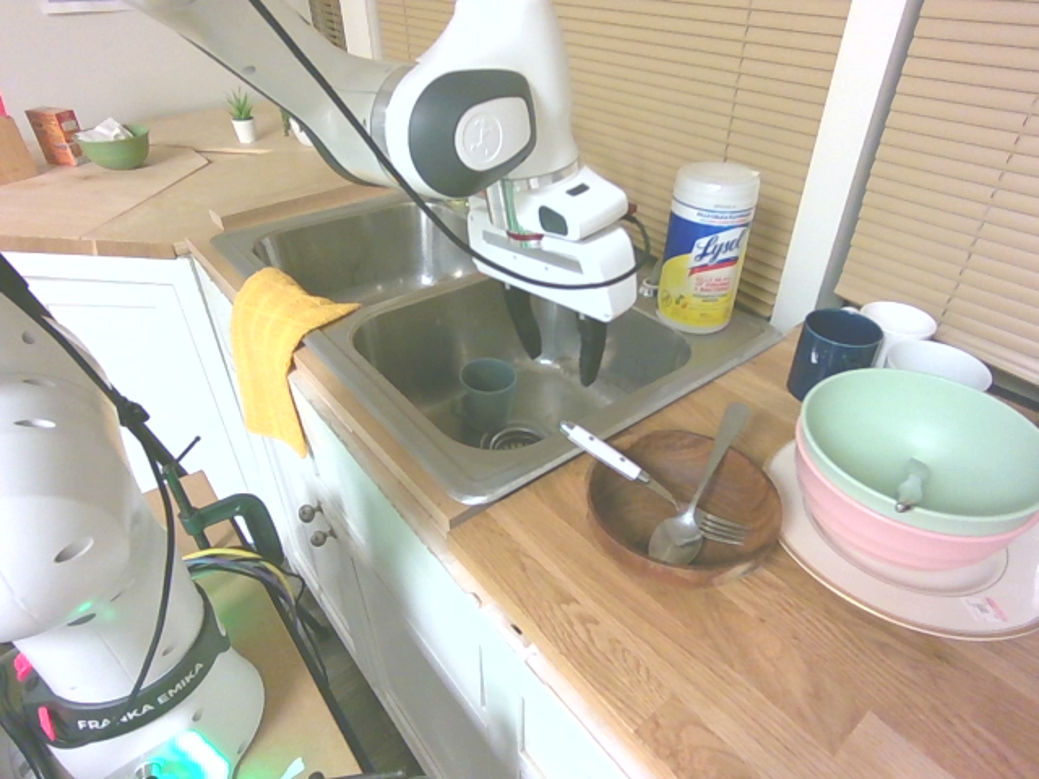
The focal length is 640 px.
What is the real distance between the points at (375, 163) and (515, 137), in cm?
10.6
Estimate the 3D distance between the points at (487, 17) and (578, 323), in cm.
26.2
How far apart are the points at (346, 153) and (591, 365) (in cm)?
29.3
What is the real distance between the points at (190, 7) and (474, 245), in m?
0.337
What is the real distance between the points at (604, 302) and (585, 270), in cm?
3.2
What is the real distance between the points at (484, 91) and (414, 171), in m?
0.071
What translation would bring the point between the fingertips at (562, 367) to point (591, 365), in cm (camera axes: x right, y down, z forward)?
2.5, 0.0, -5.0
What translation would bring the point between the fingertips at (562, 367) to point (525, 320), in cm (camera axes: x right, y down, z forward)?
-4.0, -5.0, -0.4
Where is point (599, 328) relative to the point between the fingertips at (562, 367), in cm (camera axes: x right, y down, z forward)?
3.0, -3.4, -7.5
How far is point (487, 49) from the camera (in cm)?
44.8
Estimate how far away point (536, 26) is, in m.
0.464
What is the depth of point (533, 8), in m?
0.460
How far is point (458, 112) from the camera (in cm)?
42.5
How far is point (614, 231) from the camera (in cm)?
52.9
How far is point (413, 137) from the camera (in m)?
0.430
